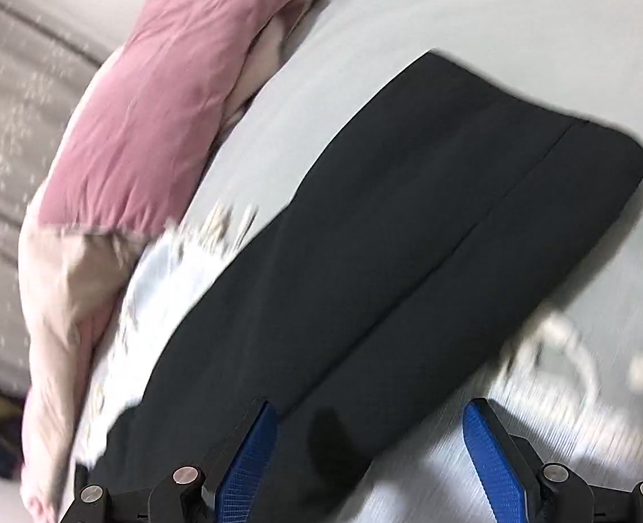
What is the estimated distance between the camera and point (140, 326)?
1.376 ft

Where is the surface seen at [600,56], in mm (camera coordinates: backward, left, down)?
(-136, -159, -136)

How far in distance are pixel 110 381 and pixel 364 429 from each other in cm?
52.7

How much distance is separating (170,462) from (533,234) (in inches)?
9.52

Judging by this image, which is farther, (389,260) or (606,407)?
(389,260)

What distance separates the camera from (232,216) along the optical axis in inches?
13.66

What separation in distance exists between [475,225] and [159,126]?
1.820ft

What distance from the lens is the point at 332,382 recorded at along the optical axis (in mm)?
137

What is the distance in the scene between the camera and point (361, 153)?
0.592 ft

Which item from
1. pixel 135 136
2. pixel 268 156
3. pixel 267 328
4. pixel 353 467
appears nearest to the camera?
pixel 353 467

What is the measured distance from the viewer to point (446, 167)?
0.145 metres

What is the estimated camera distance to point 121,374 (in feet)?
1.437

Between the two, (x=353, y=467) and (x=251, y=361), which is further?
(x=251, y=361)

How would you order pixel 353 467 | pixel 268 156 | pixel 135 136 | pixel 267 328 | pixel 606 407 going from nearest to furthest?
pixel 606 407 → pixel 353 467 → pixel 267 328 → pixel 268 156 → pixel 135 136

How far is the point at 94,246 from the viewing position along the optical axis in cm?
59.1

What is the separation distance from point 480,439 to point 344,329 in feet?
0.233

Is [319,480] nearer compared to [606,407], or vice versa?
[606,407]

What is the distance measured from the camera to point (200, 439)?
0.180m

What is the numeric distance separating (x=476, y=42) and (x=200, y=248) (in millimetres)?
323

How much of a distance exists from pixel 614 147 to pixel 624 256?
0.146 ft

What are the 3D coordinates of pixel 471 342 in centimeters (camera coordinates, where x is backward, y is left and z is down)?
(-10.9, -5.1, 2.7)

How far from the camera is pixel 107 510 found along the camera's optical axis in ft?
0.191

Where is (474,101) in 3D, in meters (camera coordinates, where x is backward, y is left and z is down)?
(-0.155, -0.074, -0.086)
